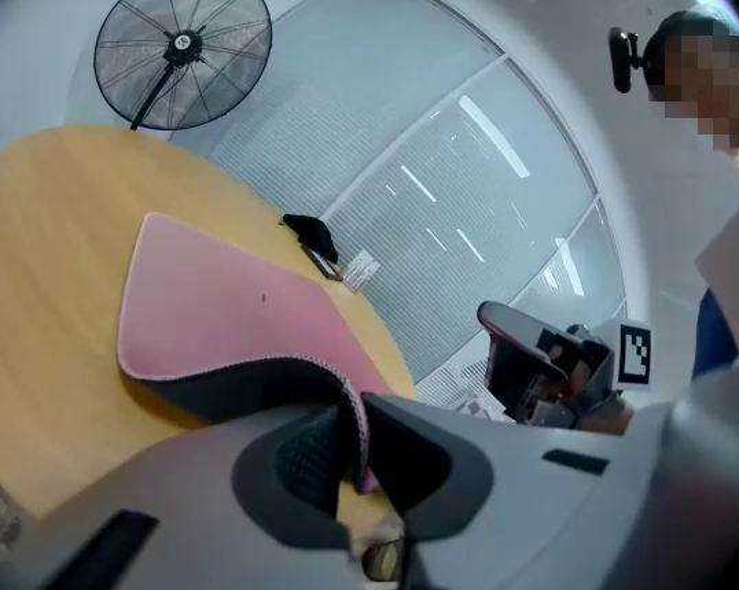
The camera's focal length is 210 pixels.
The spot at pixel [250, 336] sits 203 millimeters from the camera.
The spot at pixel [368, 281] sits 1020 millimeters from the camera.
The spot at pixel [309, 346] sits 280 millimeters from the camera.
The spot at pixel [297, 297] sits 362 millimeters from the camera.
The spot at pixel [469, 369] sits 1232 millimeters from the camera.
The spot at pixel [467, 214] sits 949 millimeters from the camera.
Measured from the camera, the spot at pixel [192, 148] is 718 millimeters away.
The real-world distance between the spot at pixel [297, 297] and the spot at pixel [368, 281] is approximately 674 millimeters.
